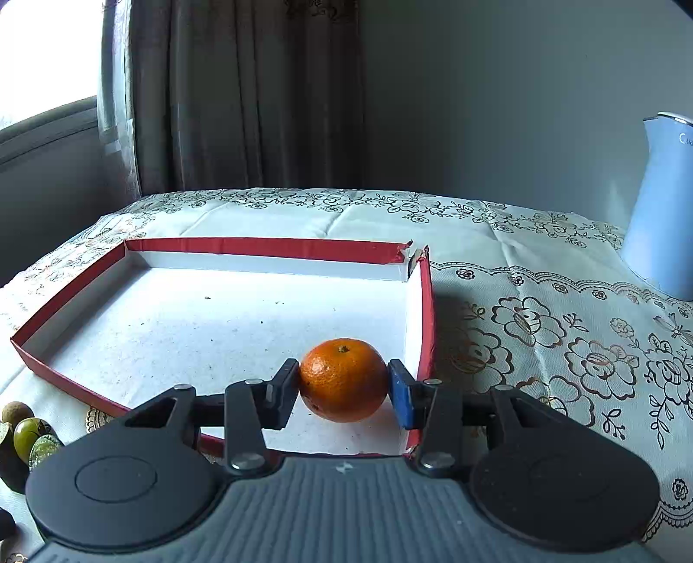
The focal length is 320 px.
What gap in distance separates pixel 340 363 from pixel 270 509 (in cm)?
7.7

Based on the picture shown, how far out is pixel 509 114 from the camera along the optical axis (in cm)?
82.6

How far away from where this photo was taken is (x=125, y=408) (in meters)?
0.128

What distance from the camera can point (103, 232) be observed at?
0.444m

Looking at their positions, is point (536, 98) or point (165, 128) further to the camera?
point (536, 98)

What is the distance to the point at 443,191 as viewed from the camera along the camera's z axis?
108.2cm

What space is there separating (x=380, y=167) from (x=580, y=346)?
1101 millimetres

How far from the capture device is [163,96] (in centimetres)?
57.0

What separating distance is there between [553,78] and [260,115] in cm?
90.0

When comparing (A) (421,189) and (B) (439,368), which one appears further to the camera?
(A) (421,189)

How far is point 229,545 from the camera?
0.035 meters

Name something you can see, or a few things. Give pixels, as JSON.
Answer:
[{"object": "pale blue kettle", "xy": [662, 208]}]

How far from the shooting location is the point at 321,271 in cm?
28.6

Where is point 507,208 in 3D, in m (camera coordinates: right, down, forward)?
(0.275, -0.132, 0.480)

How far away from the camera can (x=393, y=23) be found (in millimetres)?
873

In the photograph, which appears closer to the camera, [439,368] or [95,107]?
[439,368]

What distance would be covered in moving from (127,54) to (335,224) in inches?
25.41

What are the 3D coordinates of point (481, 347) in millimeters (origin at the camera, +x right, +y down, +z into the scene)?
(98, 42, 212)
